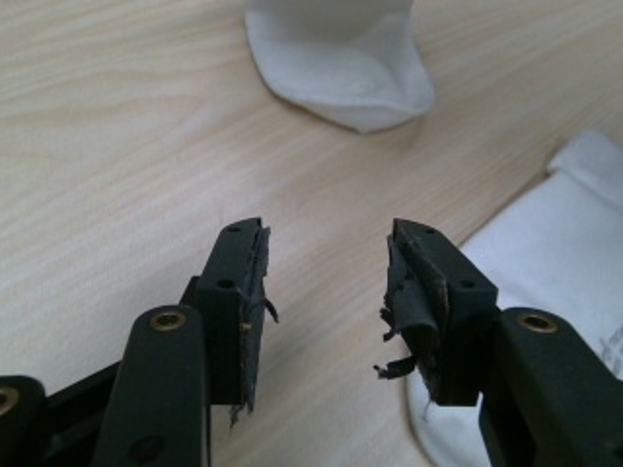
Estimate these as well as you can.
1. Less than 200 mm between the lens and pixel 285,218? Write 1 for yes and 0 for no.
1
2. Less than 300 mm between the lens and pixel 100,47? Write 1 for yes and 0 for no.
1
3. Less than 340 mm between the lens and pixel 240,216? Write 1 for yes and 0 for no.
1
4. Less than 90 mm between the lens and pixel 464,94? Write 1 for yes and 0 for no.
0
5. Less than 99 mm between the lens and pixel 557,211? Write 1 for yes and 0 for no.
0
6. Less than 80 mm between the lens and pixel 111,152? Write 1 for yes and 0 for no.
0
